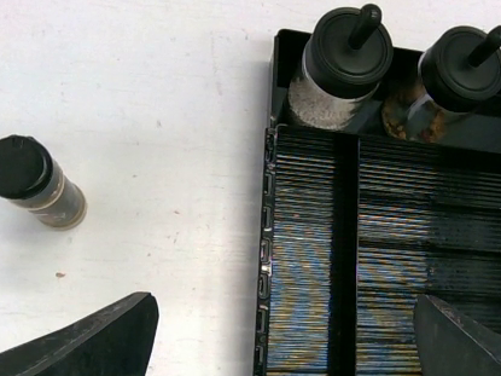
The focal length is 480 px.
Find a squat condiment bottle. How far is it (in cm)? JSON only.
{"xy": [348, 52], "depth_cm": 34.0}
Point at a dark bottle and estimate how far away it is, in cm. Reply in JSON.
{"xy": [17, 168], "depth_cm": 28.8}
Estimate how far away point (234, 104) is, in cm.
43.5
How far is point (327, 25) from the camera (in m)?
0.34
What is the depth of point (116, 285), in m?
0.39
